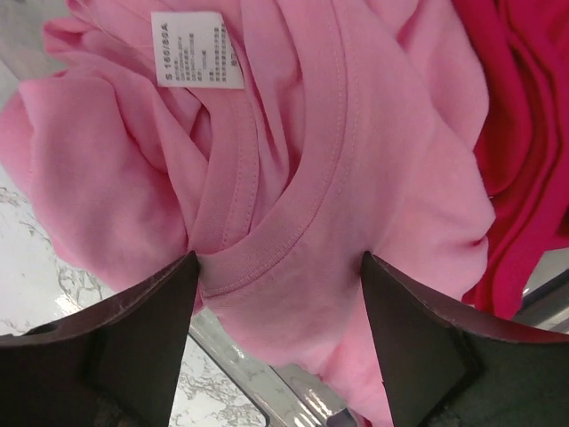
A hand reaching in from which edge of the photo is more likely to knock the crimson-pink t-shirt at 524,133, left or right?
right
To set a cup down as far from the crimson-pink t-shirt at 524,133 as possible, which side of the image should it go on, right or left?
left
